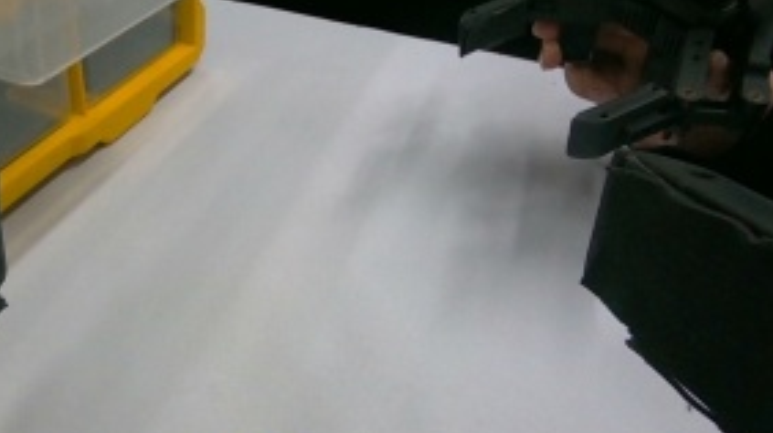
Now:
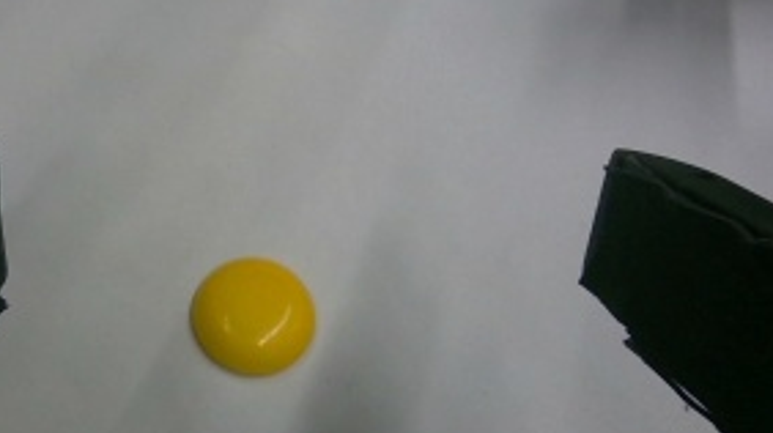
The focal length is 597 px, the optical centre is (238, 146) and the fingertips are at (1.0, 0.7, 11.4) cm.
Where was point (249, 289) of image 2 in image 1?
out of view
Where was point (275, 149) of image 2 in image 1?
[258, 367]
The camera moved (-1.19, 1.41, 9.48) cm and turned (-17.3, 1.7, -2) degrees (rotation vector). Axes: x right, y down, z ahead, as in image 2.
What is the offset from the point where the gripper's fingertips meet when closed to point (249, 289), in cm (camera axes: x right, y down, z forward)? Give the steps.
Same point in image 1: out of view, so can't triangulate
Depth: about 14.3 cm
Right of the camera = (x - centre x) * depth / focal length = (249 - 238) * 14.3 / 597 = 0.3 cm
Down from the camera = (y - centre y) * depth / focal length = (289 - 146) * 14.3 / 597 = 3.4 cm
From the fingertips = (right, down, depth) - fingertips = (0.3, 3.4, 14.3) - (1.0, 0.7, 11.4) = (-0.7, 2.7, 2.9) cm
Would closing now pinch that exact spot? no
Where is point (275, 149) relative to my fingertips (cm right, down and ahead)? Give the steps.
Same point in image 1: (258, 367)
Lens distortion: small
Corrected for the turn = (258, 367) rotated by (17.3, -1.7, 2) degrees = (235, 178)
Disparity in x = 235 - 275 = -40 px
Pixels from centre = 235 - 238 = -3 px
Depth = (focal length * move right - pixels from centre * move ahead) / disparity = (597 * (-1.19) - (-3) * 9.48) / (-40) = (-710.43 - (-28.44)) / (-40) = -681.99 / (-40) = 17.0 cm
Right of the camera = (x - centre x) * depth / focal length = (275 - 238) * 17.0 / 597 = 1.1 cm
Down from the camera = (y - centre y) * depth / focal length = (149 - 146) * 17.0 / 597 = 0.1 cm
From the fingertips = (right, down, depth) - fingertips = (1.1, 0.1, 17.0) - (1.0, 0.7, 11.4) = (0.1, -0.6, 5.6) cm
Would closing now pinch that exact spot? no
